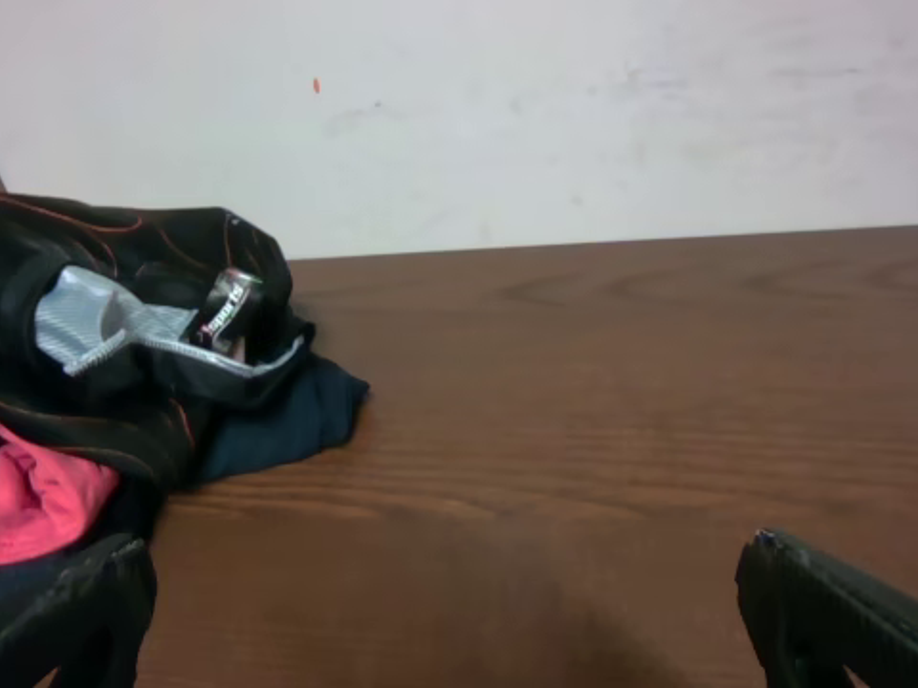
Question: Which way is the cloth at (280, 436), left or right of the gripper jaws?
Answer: left

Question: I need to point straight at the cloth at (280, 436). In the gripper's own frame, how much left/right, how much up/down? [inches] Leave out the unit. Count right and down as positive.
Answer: -3.9, 5.5

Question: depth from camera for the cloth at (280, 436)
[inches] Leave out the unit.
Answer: 14.5

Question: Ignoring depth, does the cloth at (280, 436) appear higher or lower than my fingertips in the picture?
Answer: higher

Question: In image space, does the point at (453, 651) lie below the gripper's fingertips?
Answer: yes

